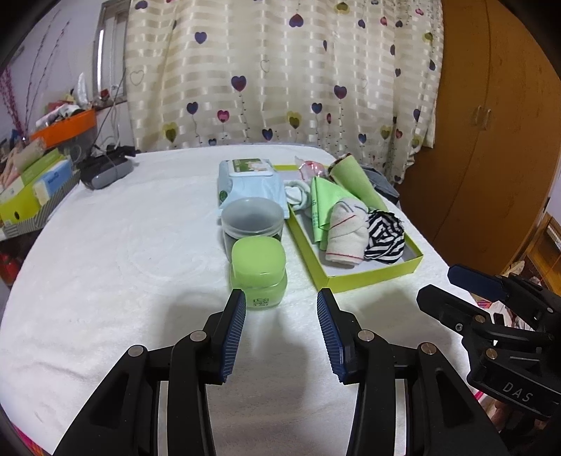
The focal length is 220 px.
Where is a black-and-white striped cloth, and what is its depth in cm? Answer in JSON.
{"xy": [386, 235], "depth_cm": 26.8}
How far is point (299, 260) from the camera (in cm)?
26.6
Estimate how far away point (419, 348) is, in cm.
6.3
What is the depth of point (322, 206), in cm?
27.4
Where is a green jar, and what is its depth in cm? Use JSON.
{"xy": [258, 257], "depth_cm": 18.4}
